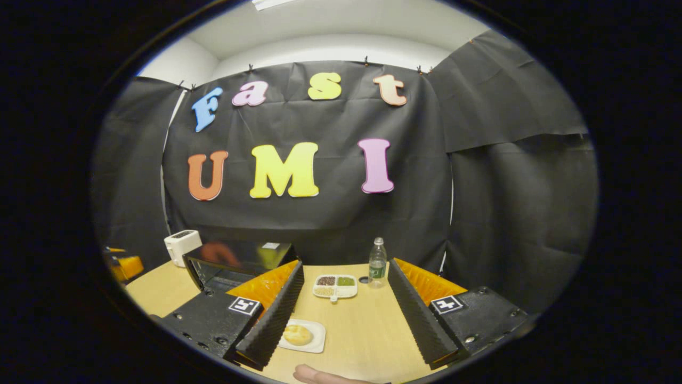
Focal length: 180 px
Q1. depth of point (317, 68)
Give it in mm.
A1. Estimated at 851 millimetres.

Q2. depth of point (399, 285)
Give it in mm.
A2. Estimated at 109 millimetres.

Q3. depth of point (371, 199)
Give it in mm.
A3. Estimated at 838 millimetres.

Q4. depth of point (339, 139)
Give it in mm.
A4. Estimated at 842 millimetres.

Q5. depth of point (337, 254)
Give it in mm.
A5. Estimated at 816 millimetres.

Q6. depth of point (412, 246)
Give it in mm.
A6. Estimated at 845 millimetres.

